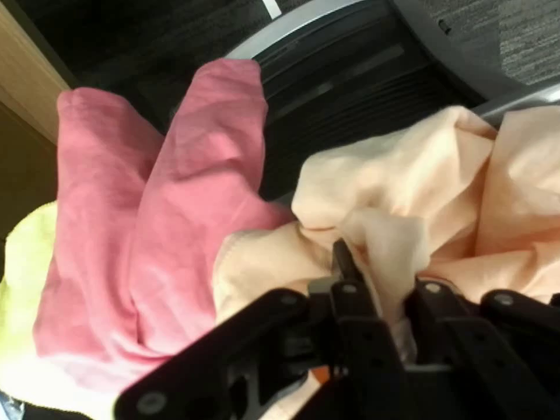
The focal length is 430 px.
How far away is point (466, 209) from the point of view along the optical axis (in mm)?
172

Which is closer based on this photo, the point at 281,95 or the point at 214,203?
the point at 214,203

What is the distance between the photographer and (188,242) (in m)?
0.245

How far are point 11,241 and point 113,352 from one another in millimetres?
180

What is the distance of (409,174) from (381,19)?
1.867 feet

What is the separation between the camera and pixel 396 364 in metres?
0.088

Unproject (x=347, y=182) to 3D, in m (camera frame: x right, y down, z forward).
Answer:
(0.027, -0.011, 0.167)

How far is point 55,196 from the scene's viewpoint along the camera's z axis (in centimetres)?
53.1

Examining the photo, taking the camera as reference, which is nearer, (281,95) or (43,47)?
(43,47)

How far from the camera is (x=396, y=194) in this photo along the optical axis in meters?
0.162

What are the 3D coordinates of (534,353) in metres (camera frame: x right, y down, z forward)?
(0.067, 0.038, 0.111)

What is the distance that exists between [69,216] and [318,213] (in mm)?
193

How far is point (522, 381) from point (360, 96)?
1.669 ft

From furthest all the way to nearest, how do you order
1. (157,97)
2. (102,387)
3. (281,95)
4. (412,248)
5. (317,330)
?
1. (157,97)
2. (281,95)
3. (102,387)
4. (412,248)
5. (317,330)

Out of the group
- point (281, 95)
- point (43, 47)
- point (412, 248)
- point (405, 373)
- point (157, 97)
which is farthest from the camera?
point (157, 97)

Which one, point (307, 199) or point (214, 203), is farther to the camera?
point (214, 203)

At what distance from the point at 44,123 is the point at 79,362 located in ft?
1.294

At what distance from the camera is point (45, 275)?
0.324 meters

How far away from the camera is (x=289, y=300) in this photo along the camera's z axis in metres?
0.119

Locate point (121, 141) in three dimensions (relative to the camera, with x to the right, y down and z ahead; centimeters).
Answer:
(-11.1, -4.8, 30.2)

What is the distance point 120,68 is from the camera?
1.262 metres

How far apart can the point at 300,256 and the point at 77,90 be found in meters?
0.249

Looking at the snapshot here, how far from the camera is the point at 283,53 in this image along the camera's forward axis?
0.711 metres
